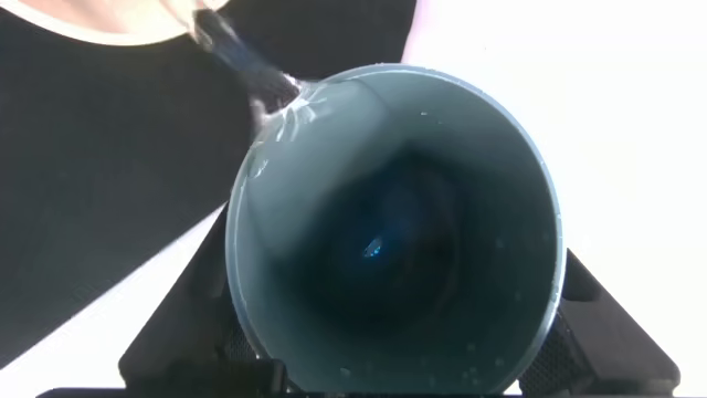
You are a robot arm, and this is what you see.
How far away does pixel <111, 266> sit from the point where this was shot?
Pixel <111, 266> sits 30.7 centimetres from the camera.
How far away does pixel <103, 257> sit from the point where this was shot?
Pixel <103, 257> sits 29.6 centimetres from the camera.
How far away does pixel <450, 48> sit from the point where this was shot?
Pixel <450, 48> sits 45.6 centimetres from the camera.
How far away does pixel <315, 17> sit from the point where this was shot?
Pixel <315, 17> sits 30.2 centimetres from the camera.
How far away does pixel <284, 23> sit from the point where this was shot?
Pixel <284, 23> sits 28.9 centimetres from the camera.
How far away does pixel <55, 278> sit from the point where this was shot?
Pixel <55, 278> sits 27.8 centimetres from the camera.
